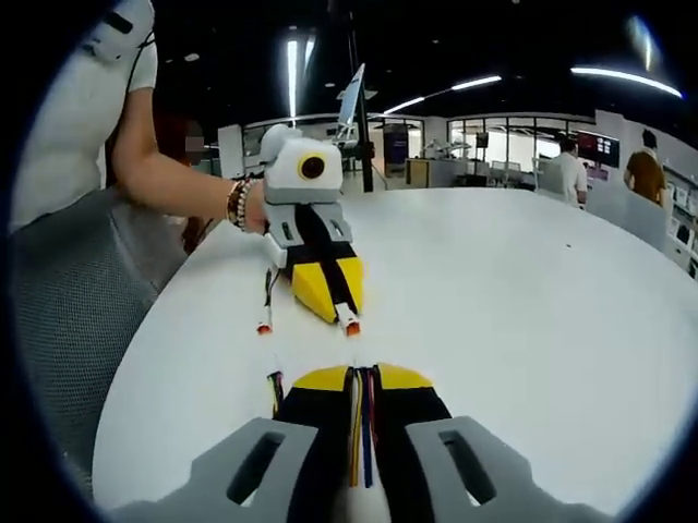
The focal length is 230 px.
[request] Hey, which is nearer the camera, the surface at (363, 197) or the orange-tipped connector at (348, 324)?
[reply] The orange-tipped connector at (348, 324)
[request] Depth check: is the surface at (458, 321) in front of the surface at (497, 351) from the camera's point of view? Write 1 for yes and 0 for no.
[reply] 0
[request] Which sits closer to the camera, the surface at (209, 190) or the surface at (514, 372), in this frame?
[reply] The surface at (514, 372)
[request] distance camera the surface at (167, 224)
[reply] 28 cm
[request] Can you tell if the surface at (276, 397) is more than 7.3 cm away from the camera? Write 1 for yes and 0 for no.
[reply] 1
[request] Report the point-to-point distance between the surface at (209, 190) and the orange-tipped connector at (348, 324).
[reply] 25 cm
